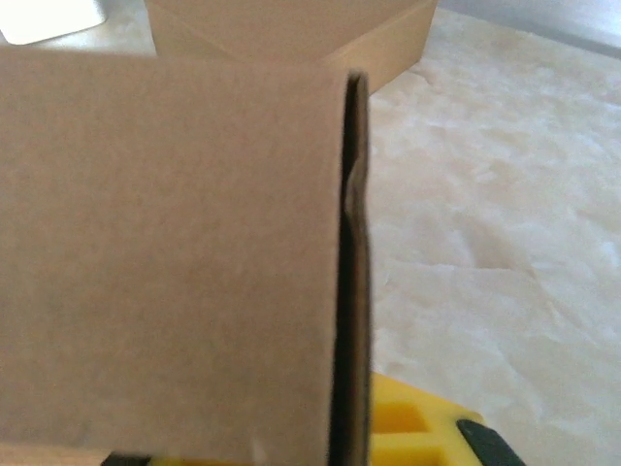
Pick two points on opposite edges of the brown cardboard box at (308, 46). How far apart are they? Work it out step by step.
Physical size ≈ 20.7 cm
Edge pixels: (156, 46), (423, 46)
Size in pixels = 423 − 156 = 267 px
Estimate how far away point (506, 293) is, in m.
0.200
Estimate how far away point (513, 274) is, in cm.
20.6
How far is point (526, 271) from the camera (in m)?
0.208
